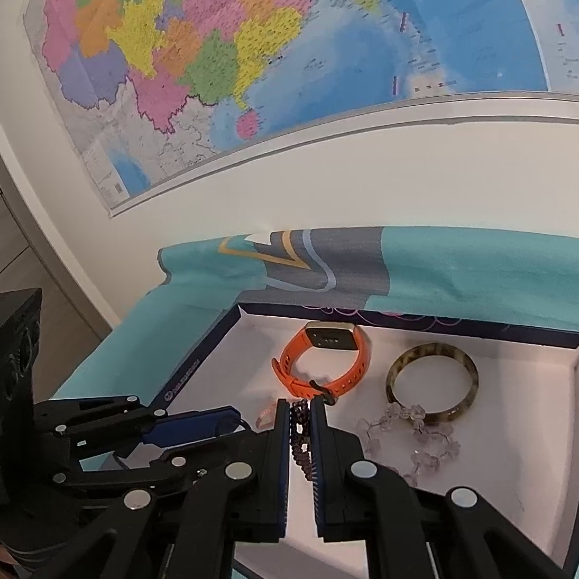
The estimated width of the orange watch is 6.7cm.
